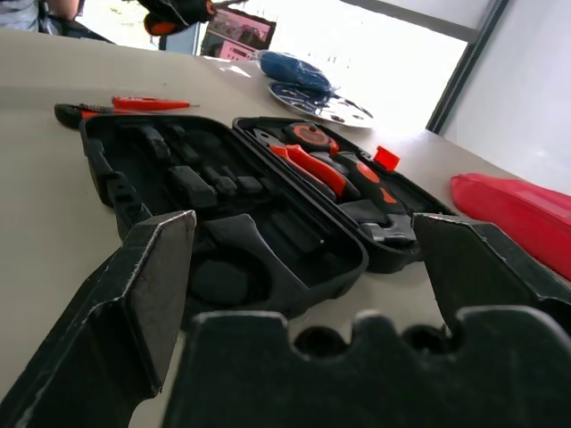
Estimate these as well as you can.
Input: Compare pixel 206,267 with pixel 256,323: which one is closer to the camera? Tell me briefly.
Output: It looks like pixel 256,323 is nearer.
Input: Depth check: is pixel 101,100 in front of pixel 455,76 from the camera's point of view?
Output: Yes.
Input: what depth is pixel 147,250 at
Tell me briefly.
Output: That's 6.8 centimeters.
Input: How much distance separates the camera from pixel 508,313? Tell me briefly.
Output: 5.1 centimeters from the camera.
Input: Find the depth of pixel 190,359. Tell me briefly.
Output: The depth is 4.6 centimeters.
